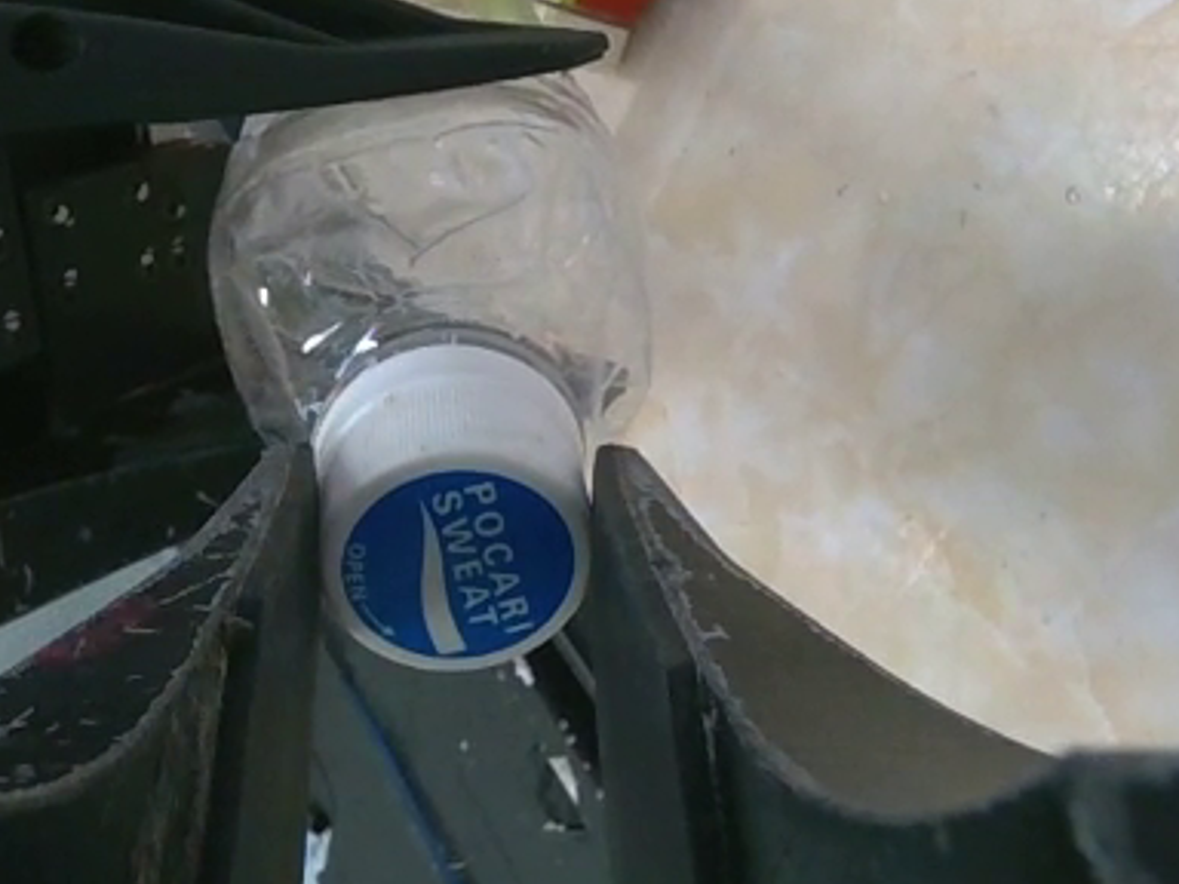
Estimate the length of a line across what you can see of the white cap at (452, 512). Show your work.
True span ≈ 3.5 cm
Edge pixels: (442, 344), (462, 666)
Span in the image = √((462 - 442)² + (666 - 344)²) = 323 px
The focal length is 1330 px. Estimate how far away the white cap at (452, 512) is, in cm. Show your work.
Distance = focal length · true span / span in the image = 1330 · 3.5 / 323 = 14.4 cm
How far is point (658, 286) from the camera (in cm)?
32.4
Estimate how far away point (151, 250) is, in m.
0.228
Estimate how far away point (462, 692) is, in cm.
36.2
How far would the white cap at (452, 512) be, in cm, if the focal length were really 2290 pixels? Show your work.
Distance = focal length · true span / span in the image = 2290 · 3.5 / 323 = 24.8 cm
